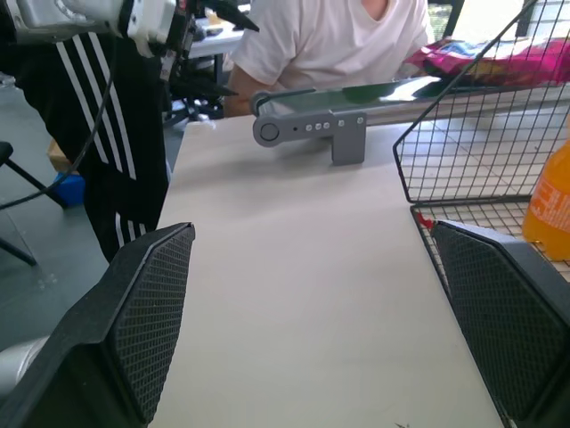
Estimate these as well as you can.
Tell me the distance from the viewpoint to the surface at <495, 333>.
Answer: 7.2cm
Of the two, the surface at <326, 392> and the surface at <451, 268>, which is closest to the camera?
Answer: The surface at <451, 268>
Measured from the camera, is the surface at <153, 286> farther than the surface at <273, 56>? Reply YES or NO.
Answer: NO
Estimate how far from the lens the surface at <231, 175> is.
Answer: 46.1cm
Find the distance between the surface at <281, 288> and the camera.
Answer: 29.3cm
